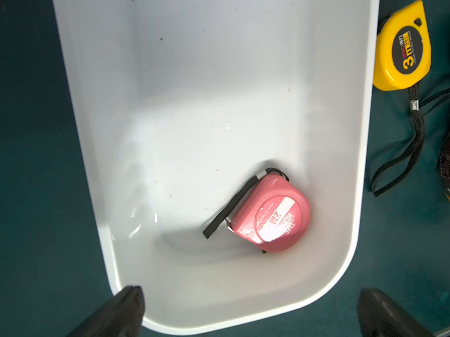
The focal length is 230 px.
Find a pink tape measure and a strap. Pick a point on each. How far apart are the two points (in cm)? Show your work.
Pink tape measure: at (269, 220), depth: about 19.1 cm
Strap: at (224, 213), depth: about 19.8 cm
Difference across the image: about 3.9 cm
Depth difference = 19.8 - 19.1 = 0.7 cm
Distance = sqrt(difference across the image^2 + depth difference^2) = sqrt(3.9^2 + 0.7^2) = 4.0 cm
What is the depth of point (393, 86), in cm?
18.8
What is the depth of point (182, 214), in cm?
19.3
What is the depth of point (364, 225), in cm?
24.6
